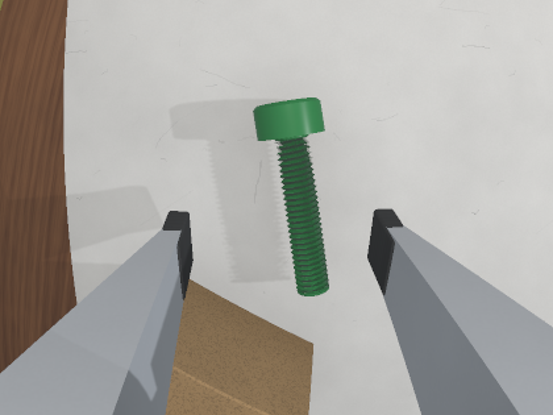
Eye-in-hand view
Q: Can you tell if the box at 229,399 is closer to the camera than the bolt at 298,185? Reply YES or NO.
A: YES.
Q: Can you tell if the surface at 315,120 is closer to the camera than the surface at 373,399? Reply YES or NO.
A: YES.
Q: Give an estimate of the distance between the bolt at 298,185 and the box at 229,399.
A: The distance is about 3.7 inches.
